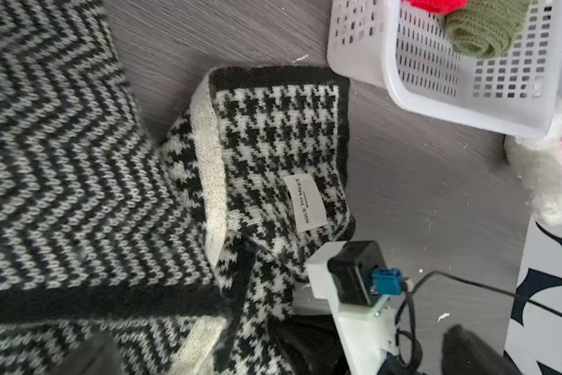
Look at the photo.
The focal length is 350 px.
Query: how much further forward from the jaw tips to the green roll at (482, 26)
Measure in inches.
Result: 14
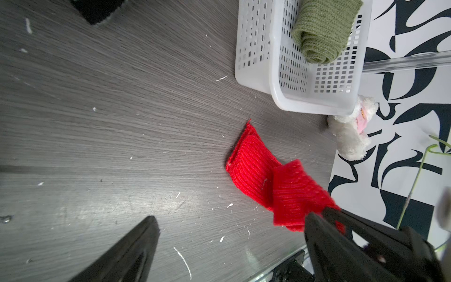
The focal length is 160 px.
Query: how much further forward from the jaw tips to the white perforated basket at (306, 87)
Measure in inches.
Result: 14
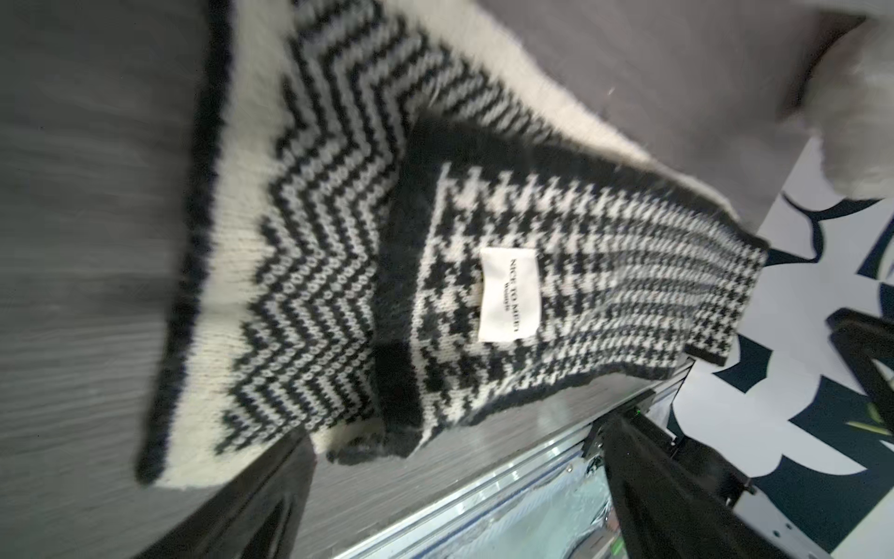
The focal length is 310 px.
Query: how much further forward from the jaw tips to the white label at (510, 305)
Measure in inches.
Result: 3
